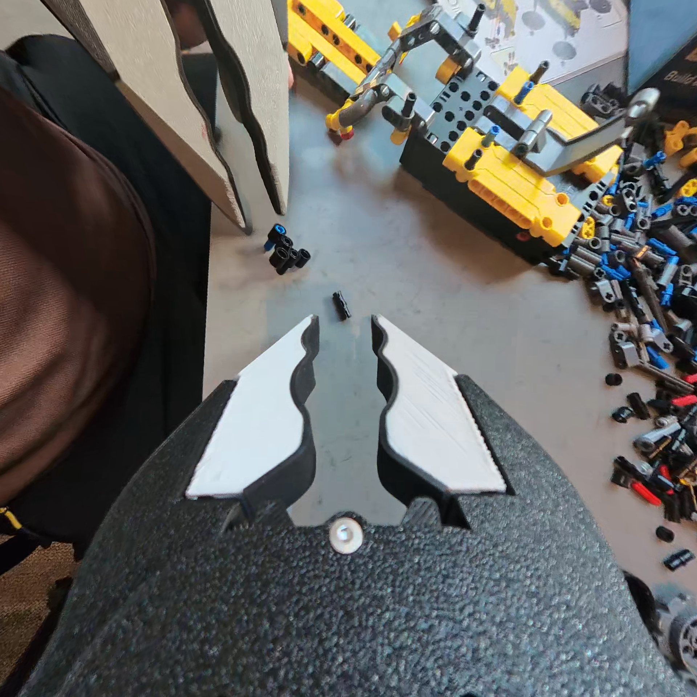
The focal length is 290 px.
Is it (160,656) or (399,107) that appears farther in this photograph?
(399,107)

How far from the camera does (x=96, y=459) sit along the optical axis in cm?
22.8

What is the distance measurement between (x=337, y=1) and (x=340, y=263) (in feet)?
0.495

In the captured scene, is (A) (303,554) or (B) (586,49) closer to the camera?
(A) (303,554)

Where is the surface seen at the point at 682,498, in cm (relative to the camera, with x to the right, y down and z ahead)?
(19.1, 8.6, 16.7)

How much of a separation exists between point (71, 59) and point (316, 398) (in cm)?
38.1

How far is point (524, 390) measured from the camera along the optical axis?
172 mm

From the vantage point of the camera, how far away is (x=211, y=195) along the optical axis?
0.451 feet

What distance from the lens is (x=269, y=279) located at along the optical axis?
16.7 centimetres

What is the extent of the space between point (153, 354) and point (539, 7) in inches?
15.00

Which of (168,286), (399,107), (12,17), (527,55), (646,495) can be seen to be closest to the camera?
(399,107)

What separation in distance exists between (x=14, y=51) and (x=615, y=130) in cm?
48.4

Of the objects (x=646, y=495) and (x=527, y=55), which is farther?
(x=527, y=55)

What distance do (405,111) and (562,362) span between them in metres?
0.163

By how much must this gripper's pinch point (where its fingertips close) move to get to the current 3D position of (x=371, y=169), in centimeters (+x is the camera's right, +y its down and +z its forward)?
(1.5, -9.5, 2.6)

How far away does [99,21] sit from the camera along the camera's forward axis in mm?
97

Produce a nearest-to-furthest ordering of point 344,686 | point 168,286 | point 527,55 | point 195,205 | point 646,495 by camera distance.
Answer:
point 344,686 → point 646,495 → point 527,55 → point 168,286 → point 195,205

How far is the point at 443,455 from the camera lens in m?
0.070

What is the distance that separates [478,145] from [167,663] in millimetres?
202

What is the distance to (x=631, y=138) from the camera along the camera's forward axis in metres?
0.193

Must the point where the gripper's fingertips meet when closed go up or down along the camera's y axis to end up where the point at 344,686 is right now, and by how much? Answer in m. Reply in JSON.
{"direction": "down", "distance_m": 0.057}

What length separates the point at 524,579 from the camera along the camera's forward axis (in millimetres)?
46

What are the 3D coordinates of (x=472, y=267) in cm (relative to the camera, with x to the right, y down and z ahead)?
(7.5, -4.9, 17.8)

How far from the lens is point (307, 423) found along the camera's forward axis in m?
0.078

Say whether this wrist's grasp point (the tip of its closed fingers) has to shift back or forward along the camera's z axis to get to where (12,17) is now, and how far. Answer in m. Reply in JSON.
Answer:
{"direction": "forward", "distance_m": 0.682}

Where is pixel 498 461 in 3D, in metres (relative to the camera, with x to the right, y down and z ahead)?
(0.036, 0.027, 0.069)

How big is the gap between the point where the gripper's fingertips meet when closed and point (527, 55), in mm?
219
